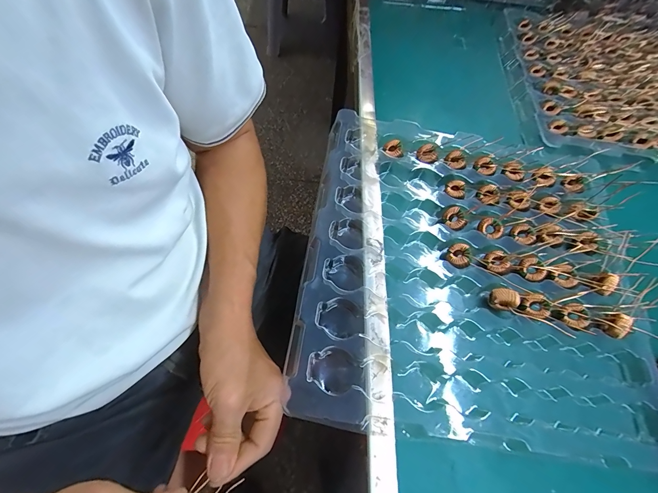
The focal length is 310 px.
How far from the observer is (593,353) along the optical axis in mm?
248

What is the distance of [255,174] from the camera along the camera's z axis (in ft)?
1.183

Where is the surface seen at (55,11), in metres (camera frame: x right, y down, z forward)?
(-0.129, -0.111, 0.145)

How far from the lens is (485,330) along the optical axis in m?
0.242

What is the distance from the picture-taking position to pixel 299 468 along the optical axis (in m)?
0.787

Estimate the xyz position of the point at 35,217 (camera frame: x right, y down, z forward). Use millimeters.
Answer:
(-162, -16, 169)

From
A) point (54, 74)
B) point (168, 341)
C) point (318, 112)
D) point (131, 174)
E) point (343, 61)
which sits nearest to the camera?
point (54, 74)

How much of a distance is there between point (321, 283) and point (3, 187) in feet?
0.617

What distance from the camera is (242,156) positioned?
1.156 ft

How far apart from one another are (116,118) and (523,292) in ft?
1.048

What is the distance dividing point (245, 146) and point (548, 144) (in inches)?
13.41

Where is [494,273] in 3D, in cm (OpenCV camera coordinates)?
(14.3, 2.3, 26.7)

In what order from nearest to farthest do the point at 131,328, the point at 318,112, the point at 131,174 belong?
the point at 131,174 < the point at 131,328 < the point at 318,112

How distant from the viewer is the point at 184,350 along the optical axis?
0.320 meters

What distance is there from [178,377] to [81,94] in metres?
0.273

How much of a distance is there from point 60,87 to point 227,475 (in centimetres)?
28.0

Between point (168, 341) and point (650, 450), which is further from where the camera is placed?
point (168, 341)

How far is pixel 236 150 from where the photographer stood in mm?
347

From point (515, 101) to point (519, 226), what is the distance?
0.218m

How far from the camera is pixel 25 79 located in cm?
14.2

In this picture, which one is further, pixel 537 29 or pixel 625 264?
pixel 537 29

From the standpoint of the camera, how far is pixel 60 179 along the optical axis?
0.170m

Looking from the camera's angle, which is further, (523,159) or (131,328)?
(523,159)
